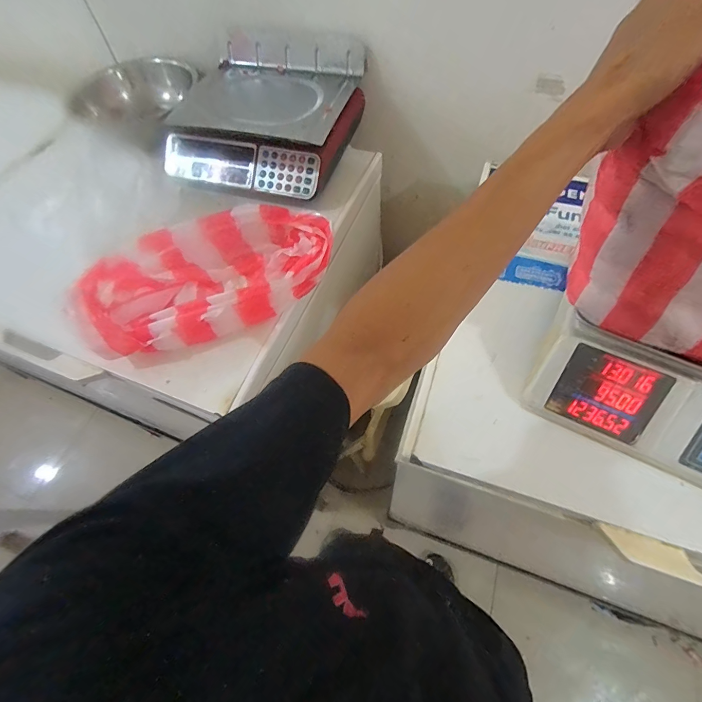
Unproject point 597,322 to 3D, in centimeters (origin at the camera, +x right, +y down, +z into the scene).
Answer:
(29.8, -3.4, 44.8)

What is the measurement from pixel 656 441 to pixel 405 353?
39.9cm

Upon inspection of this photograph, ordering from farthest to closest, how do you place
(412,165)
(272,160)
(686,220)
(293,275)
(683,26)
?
(412,165) → (272,160) → (293,275) → (686,220) → (683,26)

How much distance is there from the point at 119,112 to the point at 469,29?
0.874 meters

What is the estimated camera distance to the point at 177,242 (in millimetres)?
645

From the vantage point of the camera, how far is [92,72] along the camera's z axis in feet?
3.452

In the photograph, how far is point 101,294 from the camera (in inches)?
24.52

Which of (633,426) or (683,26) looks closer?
(683,26)

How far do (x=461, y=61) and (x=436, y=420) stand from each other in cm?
67.1

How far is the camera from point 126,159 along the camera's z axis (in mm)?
827

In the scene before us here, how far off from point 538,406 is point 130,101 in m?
1.205

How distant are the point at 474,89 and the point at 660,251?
0.557m

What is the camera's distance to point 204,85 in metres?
0.865

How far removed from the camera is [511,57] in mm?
669

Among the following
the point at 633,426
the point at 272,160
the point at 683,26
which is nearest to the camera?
the point at 683,26

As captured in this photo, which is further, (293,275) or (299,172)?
(299,172)

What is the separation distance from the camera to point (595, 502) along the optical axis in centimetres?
49.2

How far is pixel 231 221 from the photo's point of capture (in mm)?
642

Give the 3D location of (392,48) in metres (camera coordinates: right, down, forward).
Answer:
(0.081, -0.593, 0.726)

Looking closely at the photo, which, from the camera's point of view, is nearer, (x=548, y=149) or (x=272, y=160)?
(x=548, y=149)

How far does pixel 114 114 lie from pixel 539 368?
1174 mm

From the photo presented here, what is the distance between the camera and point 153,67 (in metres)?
0.917

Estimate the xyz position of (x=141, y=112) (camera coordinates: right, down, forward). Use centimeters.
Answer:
(-58.2, -66.0, 102.7)
